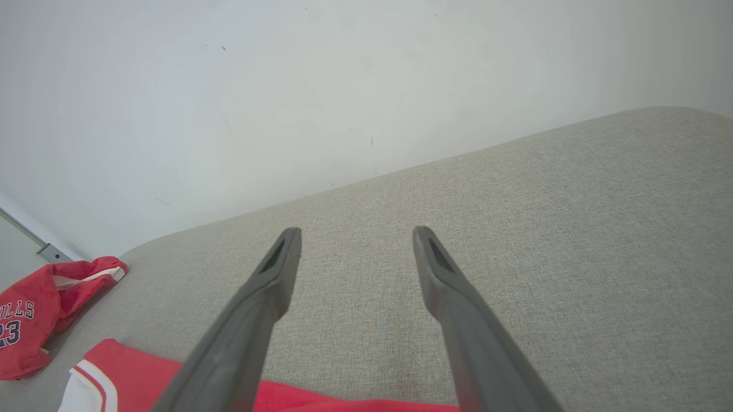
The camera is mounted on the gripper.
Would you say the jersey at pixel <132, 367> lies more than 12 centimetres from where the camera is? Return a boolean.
true

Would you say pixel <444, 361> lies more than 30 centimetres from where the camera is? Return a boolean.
false

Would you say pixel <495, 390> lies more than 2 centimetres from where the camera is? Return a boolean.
true

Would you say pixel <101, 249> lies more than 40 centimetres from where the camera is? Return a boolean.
true

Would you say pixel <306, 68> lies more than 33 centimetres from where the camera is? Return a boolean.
true

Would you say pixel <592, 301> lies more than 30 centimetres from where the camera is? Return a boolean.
false

